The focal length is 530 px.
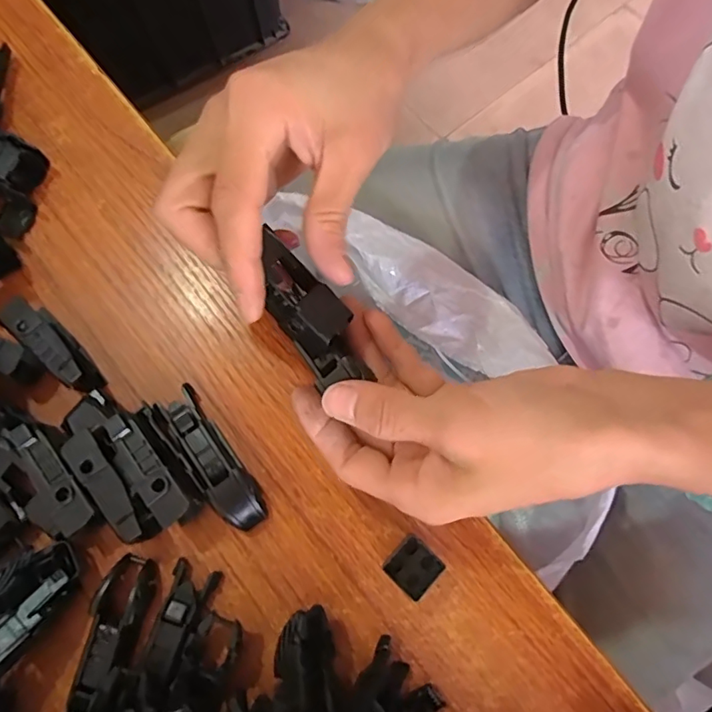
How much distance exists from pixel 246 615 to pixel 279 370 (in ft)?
0.366

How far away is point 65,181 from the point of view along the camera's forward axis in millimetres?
288

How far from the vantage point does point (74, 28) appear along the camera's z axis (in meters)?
0.807

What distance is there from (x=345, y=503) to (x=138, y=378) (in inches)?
4.61

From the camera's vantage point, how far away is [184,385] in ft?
0.826

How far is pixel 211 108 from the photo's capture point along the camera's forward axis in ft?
0.647

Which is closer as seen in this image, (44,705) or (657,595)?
(44,705)

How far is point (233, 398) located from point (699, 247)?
0.233 meters

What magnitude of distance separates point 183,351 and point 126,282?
50 mm

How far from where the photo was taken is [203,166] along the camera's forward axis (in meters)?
0.195

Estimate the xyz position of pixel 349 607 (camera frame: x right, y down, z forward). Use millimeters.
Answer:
(-3, 110, 230)

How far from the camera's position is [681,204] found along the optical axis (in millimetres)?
253

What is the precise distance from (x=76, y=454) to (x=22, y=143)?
0.556 feet

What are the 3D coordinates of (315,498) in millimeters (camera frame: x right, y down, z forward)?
(-19, 66, 244)

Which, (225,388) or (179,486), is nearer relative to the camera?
(179,486)

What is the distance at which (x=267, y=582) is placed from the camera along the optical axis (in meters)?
0.234

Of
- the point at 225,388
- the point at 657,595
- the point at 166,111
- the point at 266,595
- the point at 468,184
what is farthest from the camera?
the point at 166,111

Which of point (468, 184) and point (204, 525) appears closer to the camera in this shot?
point (204, 525)

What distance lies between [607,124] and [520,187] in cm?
7.1

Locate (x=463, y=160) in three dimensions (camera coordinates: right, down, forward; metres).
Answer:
(0.084, -0.154, 0.412)

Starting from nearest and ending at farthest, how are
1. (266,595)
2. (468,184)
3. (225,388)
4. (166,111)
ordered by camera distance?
(266,595)
(225,388)
(468,184)
(166,111)

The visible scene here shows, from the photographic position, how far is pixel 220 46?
39.52 inches

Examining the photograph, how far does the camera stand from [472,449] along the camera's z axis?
0.177 metres
